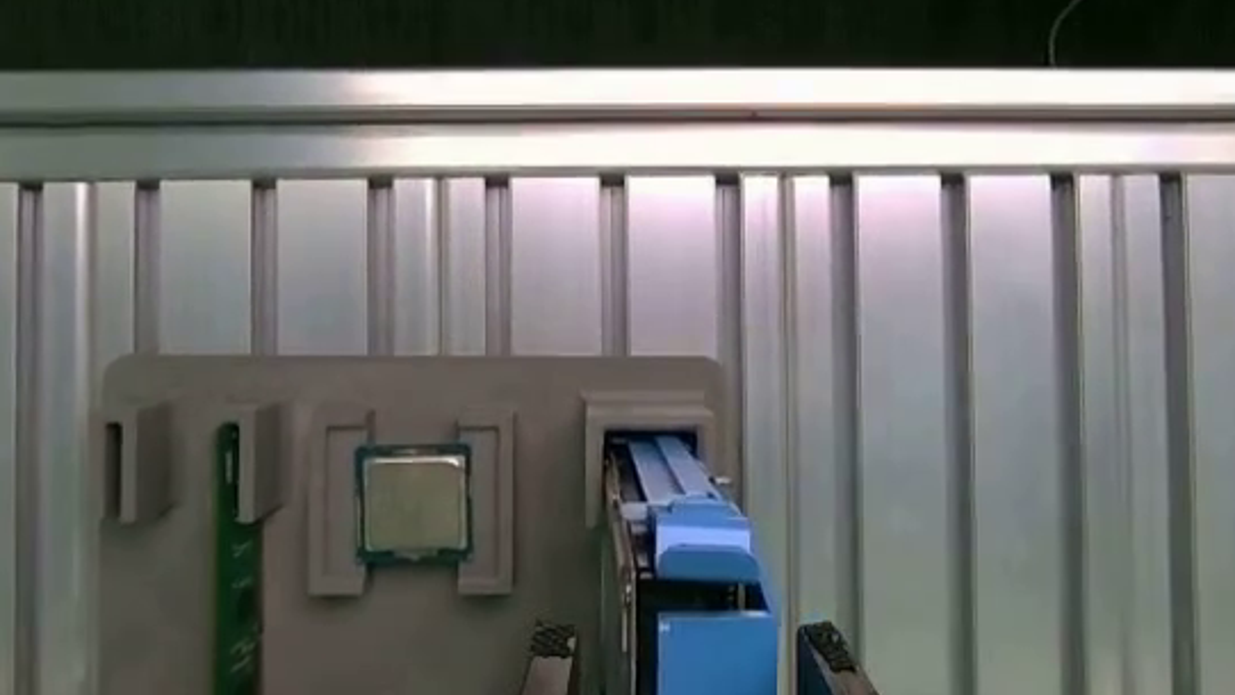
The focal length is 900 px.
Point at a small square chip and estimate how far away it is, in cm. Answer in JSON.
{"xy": [411, 484], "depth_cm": 28.3}
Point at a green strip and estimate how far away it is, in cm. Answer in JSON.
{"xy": [238, 541], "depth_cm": 27.6}
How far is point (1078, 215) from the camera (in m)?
0.316
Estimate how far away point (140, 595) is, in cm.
29.2
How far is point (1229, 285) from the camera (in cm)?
31.7
